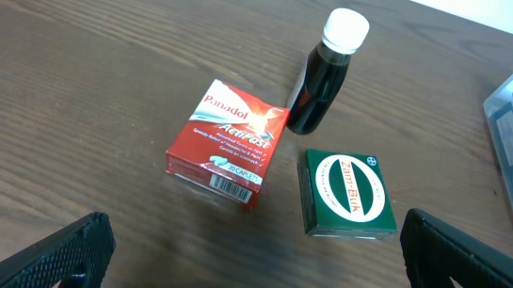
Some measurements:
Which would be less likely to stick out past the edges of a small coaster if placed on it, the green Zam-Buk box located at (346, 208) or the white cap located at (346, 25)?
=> the white cap
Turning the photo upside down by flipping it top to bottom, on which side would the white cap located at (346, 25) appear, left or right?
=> right
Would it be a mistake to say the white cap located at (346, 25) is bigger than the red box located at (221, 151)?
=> yes
